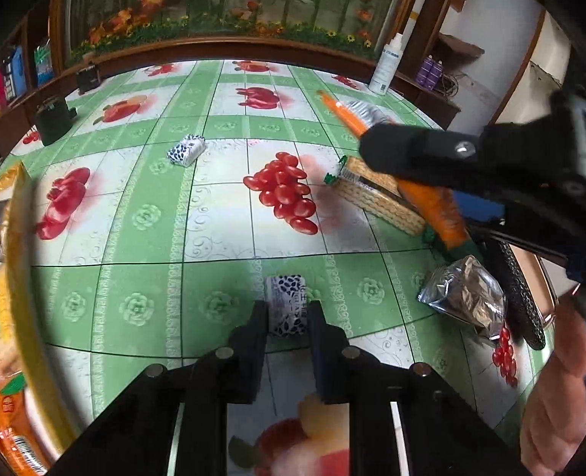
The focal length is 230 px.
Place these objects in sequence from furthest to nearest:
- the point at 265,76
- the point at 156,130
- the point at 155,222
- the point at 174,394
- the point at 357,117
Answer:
the point at 265,76, the point at 156,130, the point at 155,222, the point at 357,117, the point at 174,394

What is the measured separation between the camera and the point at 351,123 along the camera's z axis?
0.085m

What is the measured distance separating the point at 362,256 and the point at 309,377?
93 millimetres

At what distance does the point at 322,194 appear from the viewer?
195 mm

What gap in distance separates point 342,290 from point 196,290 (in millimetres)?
91

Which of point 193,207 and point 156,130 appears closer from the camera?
point 193,207

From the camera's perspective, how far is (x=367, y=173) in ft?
0.649

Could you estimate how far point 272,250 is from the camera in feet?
0.500

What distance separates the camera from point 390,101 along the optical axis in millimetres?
448

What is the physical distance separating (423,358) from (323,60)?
129.3 centimetres

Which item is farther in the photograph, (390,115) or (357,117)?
(390,115)

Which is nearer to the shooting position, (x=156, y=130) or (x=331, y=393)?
(x=331, y=393)

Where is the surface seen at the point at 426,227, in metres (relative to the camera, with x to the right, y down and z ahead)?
(0.118, -0.010, 0.183)

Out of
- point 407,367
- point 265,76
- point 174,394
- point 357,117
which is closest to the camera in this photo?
point 174,394

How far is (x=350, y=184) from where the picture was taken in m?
0.185

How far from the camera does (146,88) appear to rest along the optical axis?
279 millimetres

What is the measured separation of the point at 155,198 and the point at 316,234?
0.127 metres

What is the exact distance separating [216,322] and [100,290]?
82mm

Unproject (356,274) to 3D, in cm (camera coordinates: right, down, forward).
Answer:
(4.4, 2.5, 15.7)

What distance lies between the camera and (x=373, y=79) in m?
0.442

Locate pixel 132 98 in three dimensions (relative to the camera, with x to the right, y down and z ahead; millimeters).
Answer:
(-250, -223, 253)

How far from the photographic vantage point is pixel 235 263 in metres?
0.142

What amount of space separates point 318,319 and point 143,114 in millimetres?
311
